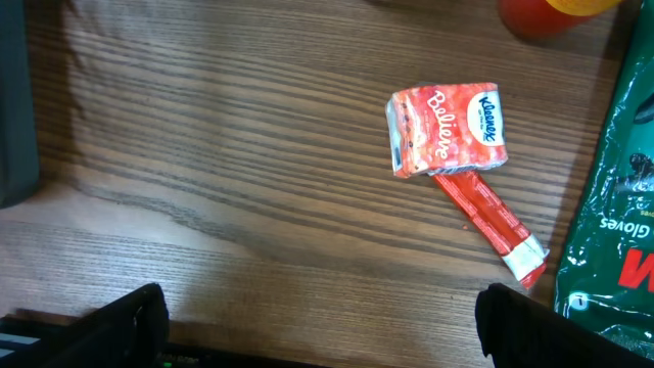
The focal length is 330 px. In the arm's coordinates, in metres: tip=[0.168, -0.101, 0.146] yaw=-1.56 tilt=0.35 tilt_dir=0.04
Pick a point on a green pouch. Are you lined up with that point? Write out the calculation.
Green pouch: pixel (605, 277)
Where the gripper would land: (328, 207)
Error right in the picture ≈ 0.209 m
Error up in the picture ≈ -0.047 m
Picture right, in the arm's axes = (cos(yaw), sin(yaw)) = (cos(-1.56), sin(-1.56)) = (0.011, -1.000)
Picture up, in the arm's axes = (-sin(yaw), cos(yaw)) = (1.000, 0.011)
Move = error right × picture right + error up × picture up = 0.209 × (0.011, -1.000) + (-0.047) × (1.000, 0.011) = (-0.045, -0.210) m
Target = tip + move = (0.168, -0.101) + (-0.045, -0.210) = (0.123, -0.311) m
Distance to move = √((-0.045)² + (-0.210)²) = 0.215 m
Lined up (within 0.02 m)? 0.215 ≥ 0.02, so no
